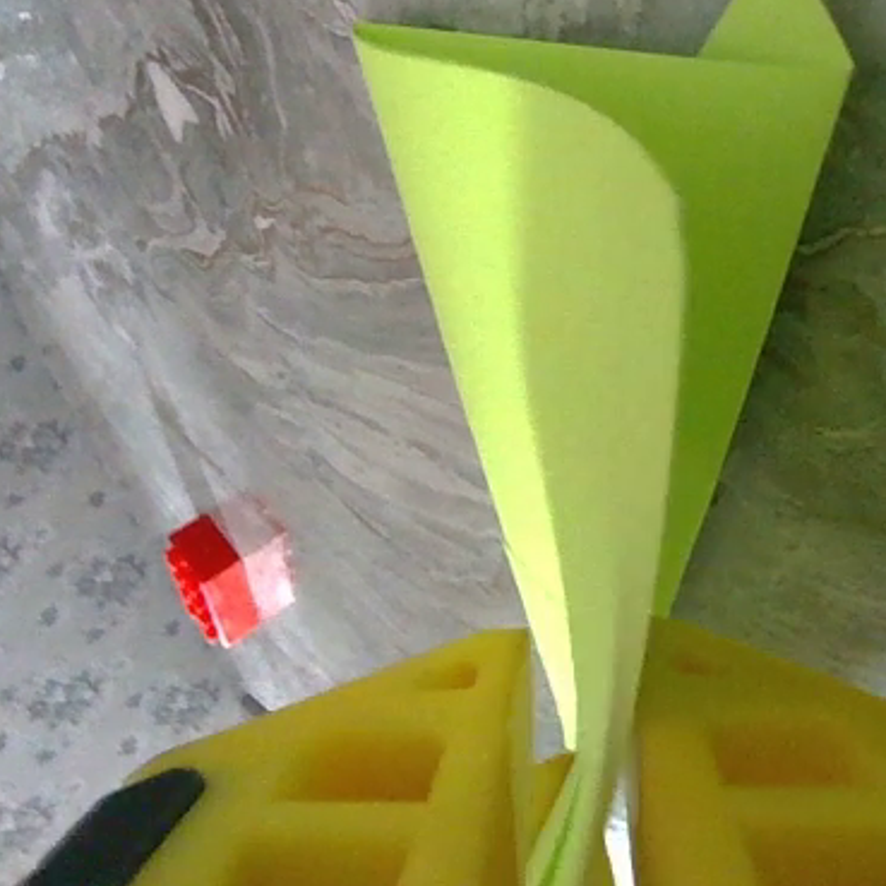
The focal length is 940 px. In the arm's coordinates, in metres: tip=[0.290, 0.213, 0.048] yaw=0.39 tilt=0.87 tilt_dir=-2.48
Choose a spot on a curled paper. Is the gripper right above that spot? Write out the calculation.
Curled paper: pixel (613, 265)
Where the gripper would land: (787, 497)
Gap right in the picture ≈ -0.017 m
Gap up in the picture ≈ 0.031 m
Picture right, in the arm's axes = (cos(yaw), sin(yaw)) = (cos(0.39), sin(0.39)) = (0.925, 0.380)
Picture up, in the arm's axes = (-sin(yaw), cos(yaw)) = (-0.380, 0.925)
Move = gap right * picture right + gap up * picture up = -0.017 * (0.925, 0.380) + 0.031 * (-0.380, 0.925) = (-0.028, 0.022) m
Target = tip + move = (0.290, 0.213) + (-0.028, 0.022) = (0.262, 0.235) m
Distance to move = sqrt((-0.028)^2 + 0.022^2) = 0.036 m
Lined up (within 0.02 m)? 0.036 >= 0.02, so no
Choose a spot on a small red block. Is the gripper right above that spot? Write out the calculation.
Small red block: pixel (231, 572)
Where the gripper would land: (787, 497)
Gap right in the picture ≈ -0.258 m
Gap up in the picture ≈ -0.254 m
Picture right, in the arm's axes = (cos(yaw), sin(yaw)) = (cos(0.39), sin(0.39)) = (0.925, 0.380)
Picture up, in the arm's axes = (-sin(yaw), cos(yaw)) = (-0.380, 0.925)
Move = gap right * picture right + gap up * picture up = -0.258 * (0.925, 0.380) + (-0.254) * (-0.380, 0.925) = (-0.142, -0.333) m
Target = tip + move = (0.290, 0.213) + (-0.142, -0.333) = (0.148, -0.120) m
Distance to move = sqrt((-0.142)^2 + (-0.333)^2) = 0.362 m
Lined up (within 0.02 m)? 0.362 >= 0.02, so no
